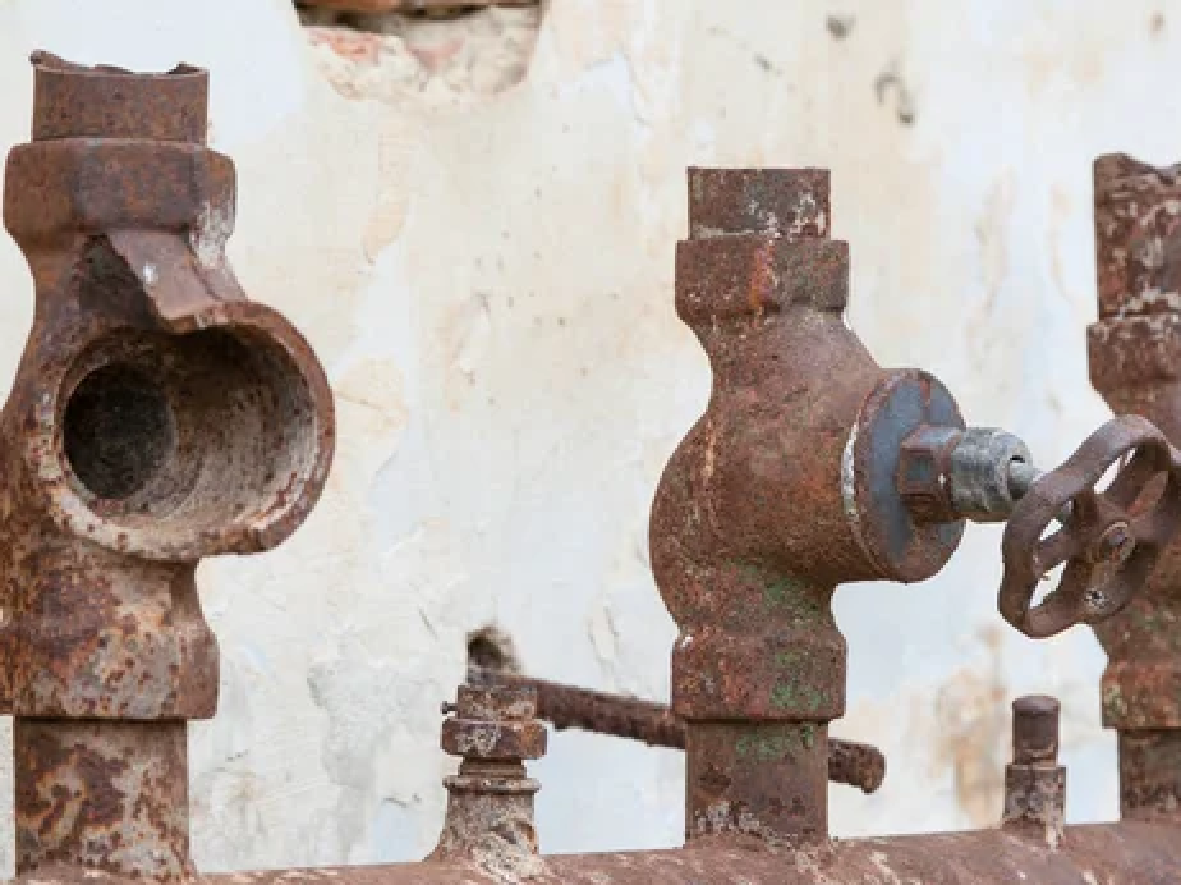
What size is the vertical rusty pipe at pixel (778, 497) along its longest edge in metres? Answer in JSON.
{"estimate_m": 0.23}

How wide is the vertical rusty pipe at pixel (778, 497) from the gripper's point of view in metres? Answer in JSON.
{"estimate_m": 0.11}

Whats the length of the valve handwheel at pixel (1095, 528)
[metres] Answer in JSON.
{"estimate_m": 0.08}

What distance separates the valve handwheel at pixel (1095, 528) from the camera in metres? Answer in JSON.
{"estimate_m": 1.53}

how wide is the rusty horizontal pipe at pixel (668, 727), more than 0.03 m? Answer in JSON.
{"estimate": false}

